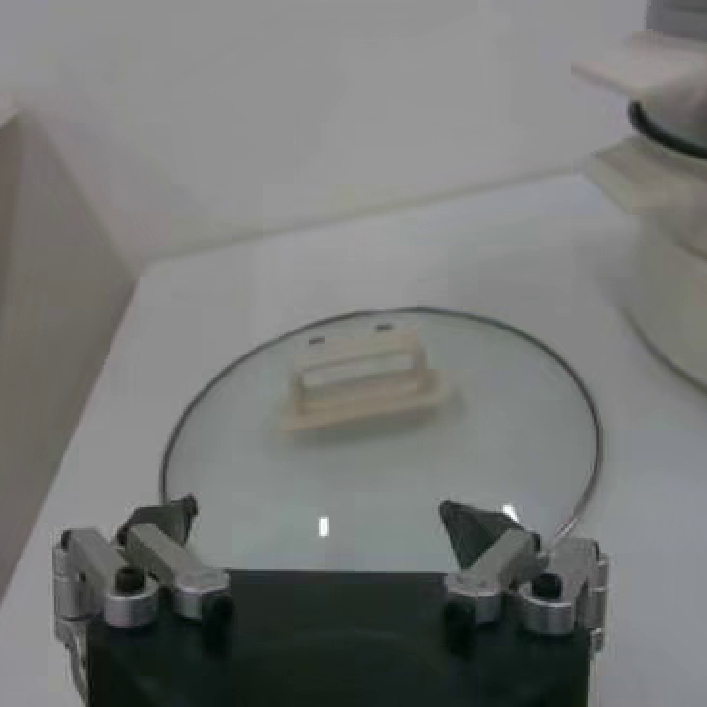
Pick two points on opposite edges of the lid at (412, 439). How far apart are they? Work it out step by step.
Physical span: about 28.1 cm
Edges: (171, 439), (600, 439)
Span in the image = 600 - 171 = 429 px
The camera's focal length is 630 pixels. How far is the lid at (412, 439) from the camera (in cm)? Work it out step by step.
Distance = focal length * physical span / span in the image = 630 * 28.1 / 429 = 41.3 cm
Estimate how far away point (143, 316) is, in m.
0.630
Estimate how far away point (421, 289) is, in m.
0.554
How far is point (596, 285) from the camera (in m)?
0.497
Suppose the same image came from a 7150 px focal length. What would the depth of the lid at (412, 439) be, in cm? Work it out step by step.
Distance = focal length * physical span / span in the image = 7150 * 28.1 / 429 = 468.3 cm
